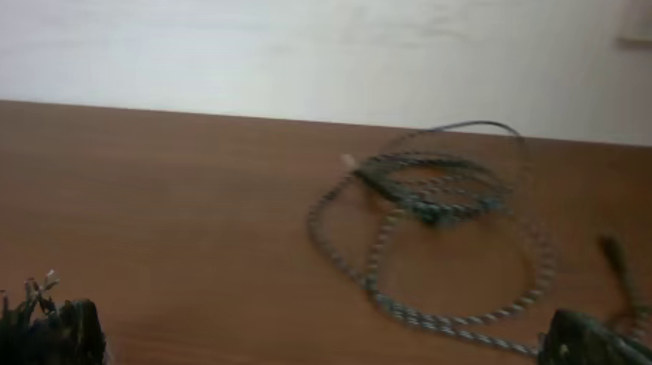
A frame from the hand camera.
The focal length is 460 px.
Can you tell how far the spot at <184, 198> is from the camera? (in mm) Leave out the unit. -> 460
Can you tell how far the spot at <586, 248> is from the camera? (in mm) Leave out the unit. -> 417
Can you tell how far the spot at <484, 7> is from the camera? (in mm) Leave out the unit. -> 545
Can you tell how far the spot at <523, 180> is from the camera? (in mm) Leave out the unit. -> 518
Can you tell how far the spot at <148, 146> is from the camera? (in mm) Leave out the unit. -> 555
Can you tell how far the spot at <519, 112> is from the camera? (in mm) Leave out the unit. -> 609
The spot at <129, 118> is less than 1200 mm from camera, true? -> yes
